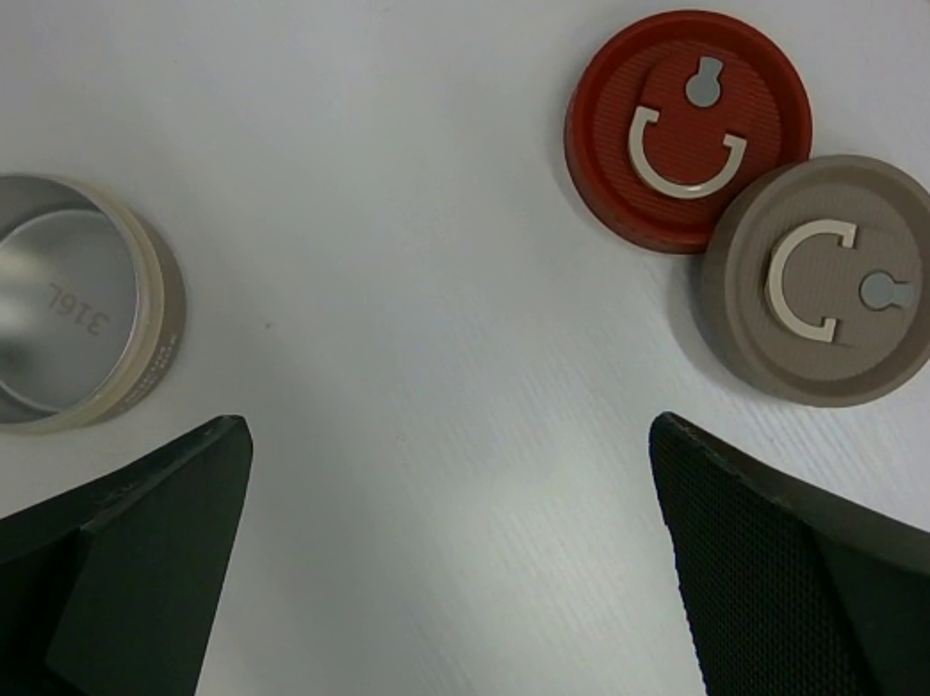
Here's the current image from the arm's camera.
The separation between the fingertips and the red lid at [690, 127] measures 25 cm.
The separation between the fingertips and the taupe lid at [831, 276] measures 25 cm.
